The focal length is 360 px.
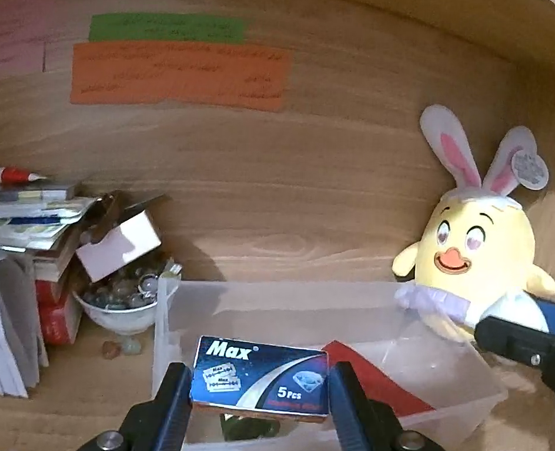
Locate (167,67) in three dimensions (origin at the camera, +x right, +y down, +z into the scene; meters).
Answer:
(-0.102, -0.155, 0.313)

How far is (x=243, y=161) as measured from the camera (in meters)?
0.372

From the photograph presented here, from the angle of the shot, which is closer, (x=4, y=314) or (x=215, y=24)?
(x=4, y=314)

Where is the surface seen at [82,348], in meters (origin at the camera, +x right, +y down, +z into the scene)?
(-0.189, 0.113, 0.296)

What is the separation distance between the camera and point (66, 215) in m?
0.243

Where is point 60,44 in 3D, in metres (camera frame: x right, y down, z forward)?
(-0.201, -0.183, 0.271)

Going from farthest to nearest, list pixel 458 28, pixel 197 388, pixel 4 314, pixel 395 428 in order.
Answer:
pixel 458 28 → pixel 4 314 → pixel 197 388 → pixel 395 428

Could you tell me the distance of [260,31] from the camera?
0.320 meters

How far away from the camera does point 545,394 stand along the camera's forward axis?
0.311 meters

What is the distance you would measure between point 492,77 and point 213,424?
0.515 m

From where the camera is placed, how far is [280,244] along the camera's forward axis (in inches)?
16.61

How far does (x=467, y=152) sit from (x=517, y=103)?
13.6cm

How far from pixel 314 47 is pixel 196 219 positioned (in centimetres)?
22.1

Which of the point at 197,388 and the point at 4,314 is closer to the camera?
the point at 197,388

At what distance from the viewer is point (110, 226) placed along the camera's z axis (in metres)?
0.284

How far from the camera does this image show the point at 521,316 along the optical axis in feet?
0.526

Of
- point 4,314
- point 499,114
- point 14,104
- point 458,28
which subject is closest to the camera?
point 4,314

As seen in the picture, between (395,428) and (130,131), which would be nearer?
(395,428)

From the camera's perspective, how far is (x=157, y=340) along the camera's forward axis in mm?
222

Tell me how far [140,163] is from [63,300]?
0.502ft

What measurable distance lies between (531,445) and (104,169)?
20.35 inches

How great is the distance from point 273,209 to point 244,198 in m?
0.036

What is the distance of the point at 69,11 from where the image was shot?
25.9cm
